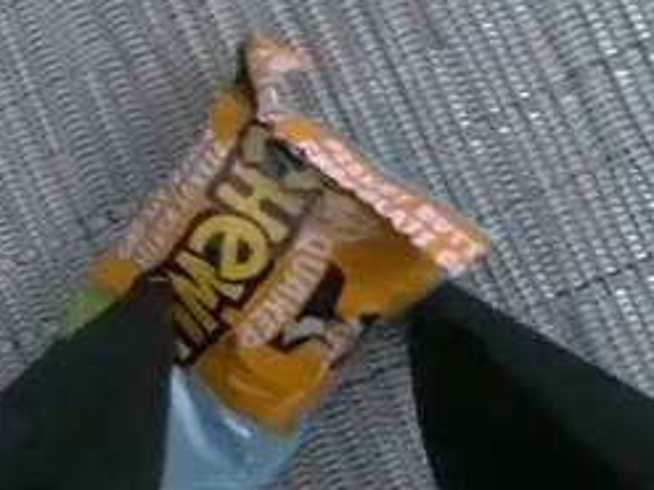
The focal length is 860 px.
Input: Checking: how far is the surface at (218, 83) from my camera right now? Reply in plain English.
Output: In camera coordinates, the surface at (218, 83) has a depth of 116 millimeters.
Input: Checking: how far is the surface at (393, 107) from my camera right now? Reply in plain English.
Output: In camera coordinates, the surface at (393, 107) has a depth of 114 millimeters.
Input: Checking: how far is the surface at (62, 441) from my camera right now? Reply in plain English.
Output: In camera coordinates, the surface at (62, 441) has a depth of 65 millimeters.
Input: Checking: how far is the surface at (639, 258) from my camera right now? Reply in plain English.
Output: In camera coordinates, the surface at (639, 258) has a depth of 115 millimeters.
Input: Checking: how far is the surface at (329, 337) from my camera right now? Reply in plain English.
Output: In camera coordinates, the surface at (329, 337) has a depth of 101 millimeters.
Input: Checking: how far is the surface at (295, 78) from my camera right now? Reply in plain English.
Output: In camera coordinates, the surface at (295, 78) has a depth of 115 millimeters.
